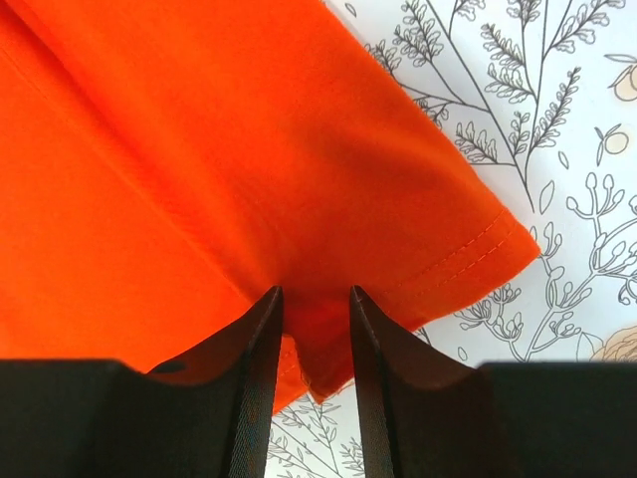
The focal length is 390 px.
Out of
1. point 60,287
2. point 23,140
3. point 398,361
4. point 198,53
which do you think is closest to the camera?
point 398,361

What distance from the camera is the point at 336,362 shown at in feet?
0.529

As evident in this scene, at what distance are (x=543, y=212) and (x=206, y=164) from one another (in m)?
0.123

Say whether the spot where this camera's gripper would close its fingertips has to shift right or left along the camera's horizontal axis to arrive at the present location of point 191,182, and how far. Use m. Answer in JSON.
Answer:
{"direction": "left", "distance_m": 0.047}

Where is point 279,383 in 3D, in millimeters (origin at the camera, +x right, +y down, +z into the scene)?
(-18, 64, 177)

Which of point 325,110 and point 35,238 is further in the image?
point 35,238

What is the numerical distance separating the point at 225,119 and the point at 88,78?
2.11 inches

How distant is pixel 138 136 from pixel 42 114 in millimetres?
42

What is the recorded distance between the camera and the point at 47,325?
0.183 meters

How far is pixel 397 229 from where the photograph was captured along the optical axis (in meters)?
0.144

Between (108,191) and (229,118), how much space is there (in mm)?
61

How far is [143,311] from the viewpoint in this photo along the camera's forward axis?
17.3cm

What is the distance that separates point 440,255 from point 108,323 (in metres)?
0.148

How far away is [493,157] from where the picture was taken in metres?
0.132

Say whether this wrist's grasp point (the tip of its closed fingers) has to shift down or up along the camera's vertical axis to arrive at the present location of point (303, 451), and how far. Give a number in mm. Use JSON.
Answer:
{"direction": "down", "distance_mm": 84}

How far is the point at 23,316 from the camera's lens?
182 mm

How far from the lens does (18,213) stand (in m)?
0.166

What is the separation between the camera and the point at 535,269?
0.143m

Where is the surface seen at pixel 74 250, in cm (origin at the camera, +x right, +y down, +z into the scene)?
(-10.6, 0.3, 16.8)

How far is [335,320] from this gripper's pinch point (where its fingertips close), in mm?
17

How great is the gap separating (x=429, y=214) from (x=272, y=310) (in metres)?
0.066

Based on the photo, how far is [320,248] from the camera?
0.494ft

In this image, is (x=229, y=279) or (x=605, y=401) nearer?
(x=605, y=401)

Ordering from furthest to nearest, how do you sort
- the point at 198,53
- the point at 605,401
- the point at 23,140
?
the point at 23,140, the point at 198,53, the point at 605,401

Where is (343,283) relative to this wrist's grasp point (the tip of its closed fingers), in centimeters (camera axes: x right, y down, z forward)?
(1.1, -0.4, 0.4)

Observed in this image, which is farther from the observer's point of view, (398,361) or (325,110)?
(325,110)

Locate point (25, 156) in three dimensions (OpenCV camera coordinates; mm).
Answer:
(-120, -35, 157)
